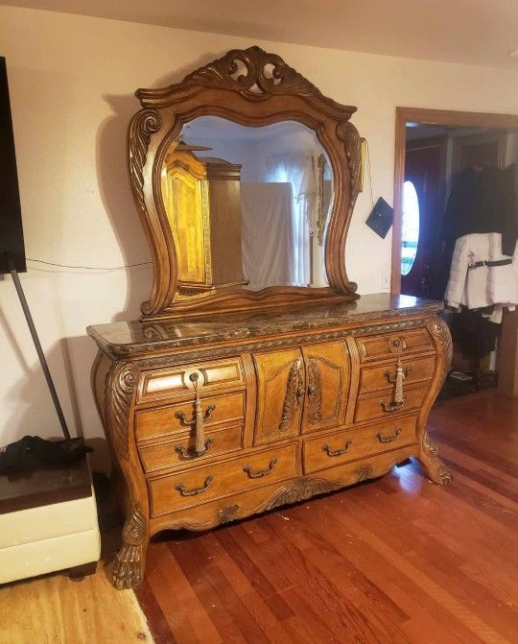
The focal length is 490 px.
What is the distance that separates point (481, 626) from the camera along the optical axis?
1.61 meters

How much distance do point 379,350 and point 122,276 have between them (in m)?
1.22

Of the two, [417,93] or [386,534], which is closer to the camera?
[386,534]

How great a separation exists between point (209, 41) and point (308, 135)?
24.0 inches

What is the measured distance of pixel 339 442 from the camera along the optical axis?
7.41ft

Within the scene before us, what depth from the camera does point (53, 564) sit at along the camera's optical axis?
1.82m

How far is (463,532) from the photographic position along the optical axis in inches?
82.6

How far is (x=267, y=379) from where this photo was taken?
6.53 feet

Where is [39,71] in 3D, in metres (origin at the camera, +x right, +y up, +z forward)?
(-0.89, 1.01, 2.00)

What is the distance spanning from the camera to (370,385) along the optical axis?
7.40 feet

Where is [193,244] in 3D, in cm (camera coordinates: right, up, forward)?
(-29, 34, 218)

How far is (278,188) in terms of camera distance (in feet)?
7.68

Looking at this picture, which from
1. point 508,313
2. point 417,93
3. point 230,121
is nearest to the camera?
point 230,121

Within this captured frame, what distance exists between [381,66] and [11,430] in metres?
2.61

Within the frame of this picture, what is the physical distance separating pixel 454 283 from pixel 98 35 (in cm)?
271

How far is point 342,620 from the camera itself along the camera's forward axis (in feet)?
5.40

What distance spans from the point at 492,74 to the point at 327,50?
1230mm

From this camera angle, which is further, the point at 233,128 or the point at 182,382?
the point at 233,128

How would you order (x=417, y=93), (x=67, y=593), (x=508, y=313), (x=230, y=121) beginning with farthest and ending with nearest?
(x=508, y=313) → (x=417, y=93) → (x=230, y=121) → (x=67, y=593)

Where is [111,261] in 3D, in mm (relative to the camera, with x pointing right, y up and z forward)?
(-665, 273, 2234)

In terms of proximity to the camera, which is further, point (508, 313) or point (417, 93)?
point (508, 313)

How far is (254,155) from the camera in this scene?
2.25 meters

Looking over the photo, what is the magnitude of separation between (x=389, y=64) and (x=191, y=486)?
2.41 metres
